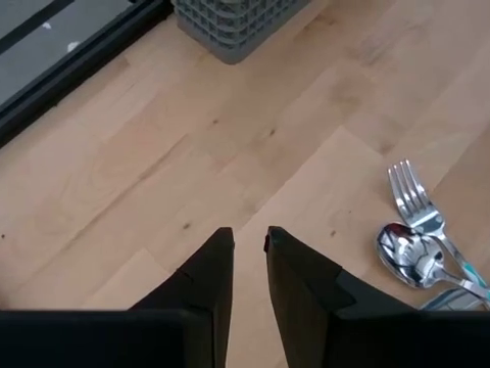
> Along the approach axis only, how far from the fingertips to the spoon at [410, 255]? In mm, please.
110 mm
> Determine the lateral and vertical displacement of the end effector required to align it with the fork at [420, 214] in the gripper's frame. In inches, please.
right: 5.8 in, then down: 2.1 in
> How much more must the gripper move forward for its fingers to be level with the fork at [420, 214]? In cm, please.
14.2 cm
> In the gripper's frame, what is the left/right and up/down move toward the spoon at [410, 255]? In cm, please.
right: 12.6 cm, then down: 7.1 cm
